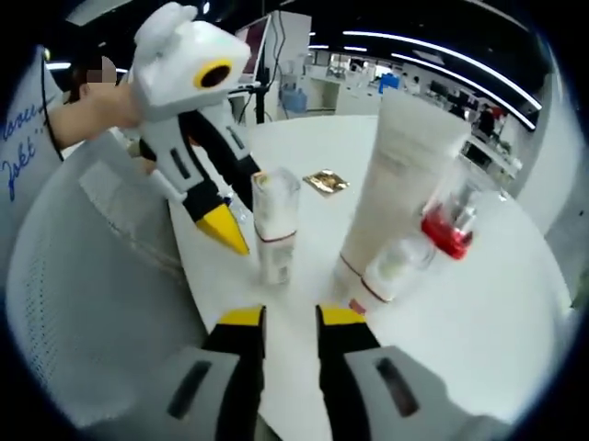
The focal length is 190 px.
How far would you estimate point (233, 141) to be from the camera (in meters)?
0.15

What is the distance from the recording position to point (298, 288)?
7.65 inches

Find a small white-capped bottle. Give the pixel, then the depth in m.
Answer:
[391, 266], 0.095 m

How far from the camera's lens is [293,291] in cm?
19.2

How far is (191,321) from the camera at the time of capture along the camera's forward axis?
0.523 ft

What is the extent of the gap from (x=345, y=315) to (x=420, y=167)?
0.10m

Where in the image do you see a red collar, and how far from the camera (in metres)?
[448,228], 0.085 metres

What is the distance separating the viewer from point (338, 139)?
1.638ft

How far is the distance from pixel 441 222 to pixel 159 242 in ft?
1.00

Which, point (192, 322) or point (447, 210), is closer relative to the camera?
point (447, 210)

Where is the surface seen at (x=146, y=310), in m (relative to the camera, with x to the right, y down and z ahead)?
(-0.166, 0.105, 0.155)

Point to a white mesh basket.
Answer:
(83, 303)

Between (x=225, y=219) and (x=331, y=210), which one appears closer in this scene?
(x=225, y=219)

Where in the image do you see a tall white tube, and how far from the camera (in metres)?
[396, 179], 0.109 metres

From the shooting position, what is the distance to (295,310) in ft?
0.58

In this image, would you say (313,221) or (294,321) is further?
(313,221)

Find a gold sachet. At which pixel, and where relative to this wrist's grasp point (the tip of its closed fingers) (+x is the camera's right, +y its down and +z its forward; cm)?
[324,181], offset (4.6, -12.2, 20.9)

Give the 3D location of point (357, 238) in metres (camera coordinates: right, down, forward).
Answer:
(0.055, 0.016, 0.156)

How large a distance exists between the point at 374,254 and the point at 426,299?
0.13 m

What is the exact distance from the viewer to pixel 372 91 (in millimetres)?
2083

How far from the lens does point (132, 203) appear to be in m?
0.26

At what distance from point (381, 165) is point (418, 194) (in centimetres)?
3.1
